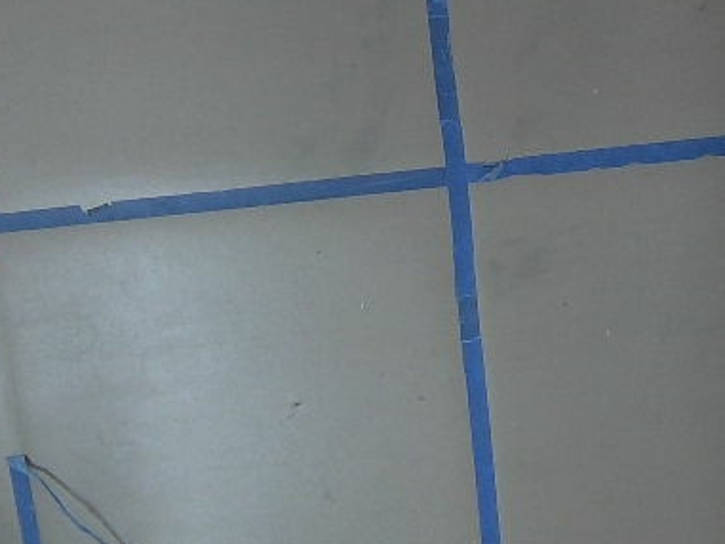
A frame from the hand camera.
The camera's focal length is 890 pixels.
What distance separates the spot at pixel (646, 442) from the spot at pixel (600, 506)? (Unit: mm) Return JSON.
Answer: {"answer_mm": 42}
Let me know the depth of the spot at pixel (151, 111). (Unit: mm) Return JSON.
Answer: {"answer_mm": 443}
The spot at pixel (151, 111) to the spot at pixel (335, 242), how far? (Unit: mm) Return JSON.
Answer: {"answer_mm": 112}
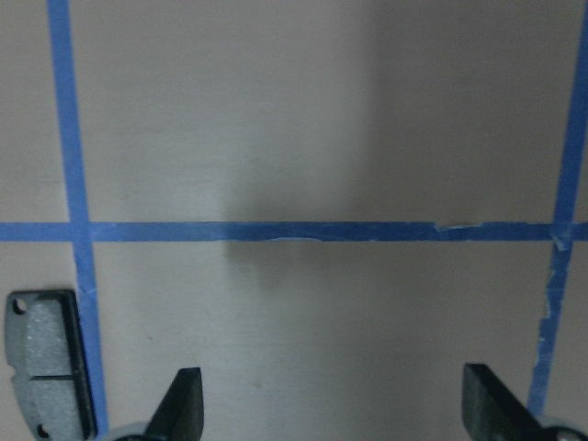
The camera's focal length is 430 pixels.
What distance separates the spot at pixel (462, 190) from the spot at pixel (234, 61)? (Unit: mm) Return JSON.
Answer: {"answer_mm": 124}
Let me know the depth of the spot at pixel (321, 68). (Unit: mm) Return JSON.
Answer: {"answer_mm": 195}
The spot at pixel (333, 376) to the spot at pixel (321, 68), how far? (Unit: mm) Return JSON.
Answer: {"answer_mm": 157}
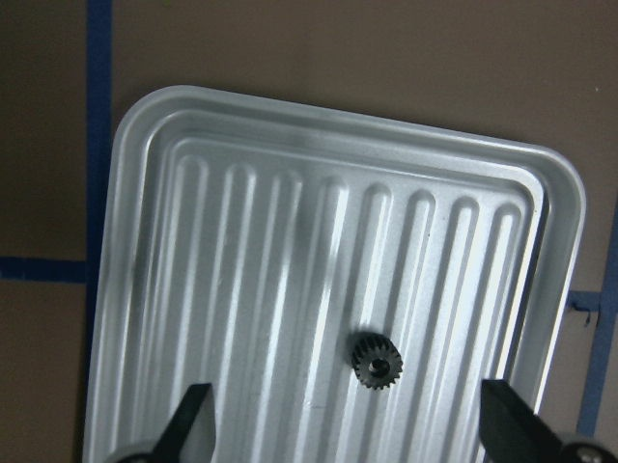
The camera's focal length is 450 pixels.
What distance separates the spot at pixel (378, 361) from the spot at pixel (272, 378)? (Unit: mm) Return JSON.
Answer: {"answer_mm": 49}
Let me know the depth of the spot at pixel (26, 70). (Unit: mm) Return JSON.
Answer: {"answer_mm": 179}
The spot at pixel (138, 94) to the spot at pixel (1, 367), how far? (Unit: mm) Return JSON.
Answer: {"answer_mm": 134}
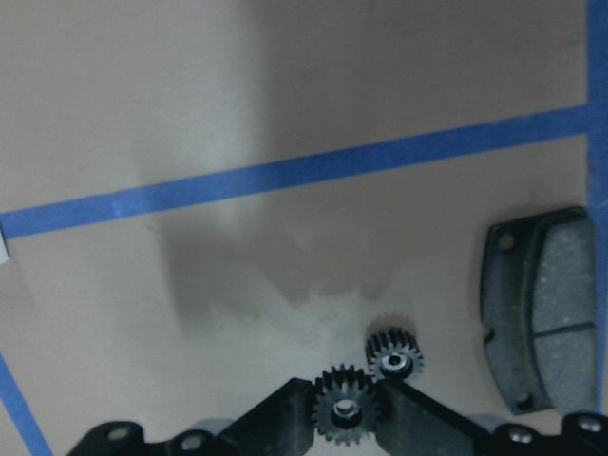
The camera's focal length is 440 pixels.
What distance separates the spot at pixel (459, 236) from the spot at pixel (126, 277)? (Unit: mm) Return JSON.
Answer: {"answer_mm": 124}
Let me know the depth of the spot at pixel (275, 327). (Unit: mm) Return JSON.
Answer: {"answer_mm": 174}
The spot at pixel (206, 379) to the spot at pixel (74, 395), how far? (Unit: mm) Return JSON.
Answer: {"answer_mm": 56}
